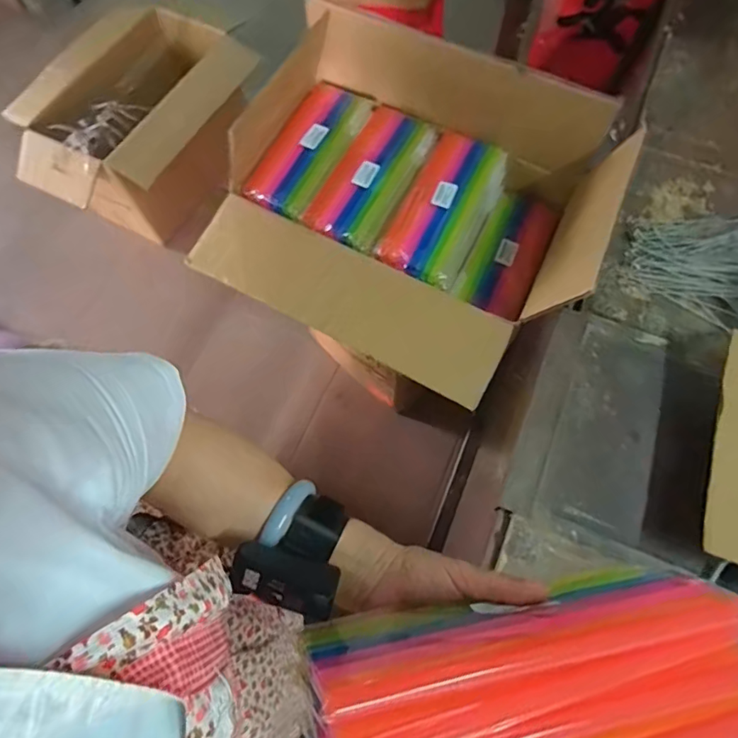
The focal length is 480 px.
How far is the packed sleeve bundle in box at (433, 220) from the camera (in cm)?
81.3
